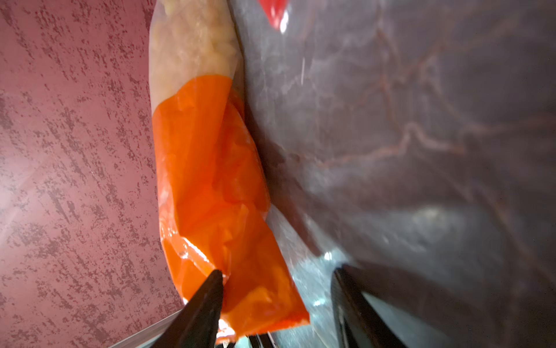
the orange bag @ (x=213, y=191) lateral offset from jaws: 1.4 in to the left
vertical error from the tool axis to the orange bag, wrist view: 1.0 in up
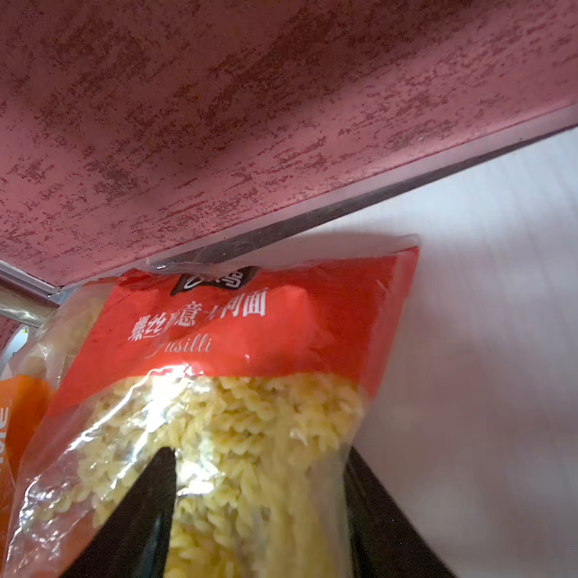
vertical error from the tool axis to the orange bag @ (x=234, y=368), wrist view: 0.3 in up
